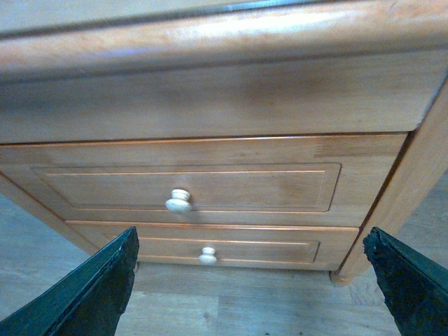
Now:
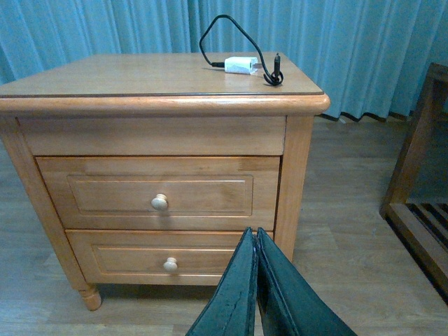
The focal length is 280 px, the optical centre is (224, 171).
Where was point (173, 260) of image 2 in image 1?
[210, 250]
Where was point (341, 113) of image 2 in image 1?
out of view
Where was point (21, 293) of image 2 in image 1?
[57, 251]
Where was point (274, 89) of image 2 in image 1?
out of view
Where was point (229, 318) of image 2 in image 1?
on the gripper
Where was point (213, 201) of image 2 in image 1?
[266, 196]
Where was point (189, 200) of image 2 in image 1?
[225, 195]
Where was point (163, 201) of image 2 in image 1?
[183, 204]
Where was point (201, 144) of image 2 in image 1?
[242, 118]
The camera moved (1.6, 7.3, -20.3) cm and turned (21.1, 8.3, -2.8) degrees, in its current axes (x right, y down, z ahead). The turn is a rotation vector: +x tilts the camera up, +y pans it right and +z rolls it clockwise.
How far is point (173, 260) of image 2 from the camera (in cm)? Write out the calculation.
Same point in image 1: (210, 250)
Lens distortion: small
Corrected for the turn = (210, 250) rotated by (-21.1, -8.3, 2.8) degrees = (153, 382)
Disparity in y = 382 − 260 = 122 px
Pixels from centre = 382 − 171 = 211 px
Depth = (focal length × move down − pixels from centre × move ahead) / disparity = (280 × 7.3 − 211 × (-20.3)) / 122 = (2044 − (-4283.3)) / 122 = 6327.3 / 122 = 51.9 cm
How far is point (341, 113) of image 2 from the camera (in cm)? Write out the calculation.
Same point in image 1: out of view, so can't triangulate
Depth by eye ≈ 162.7 cm
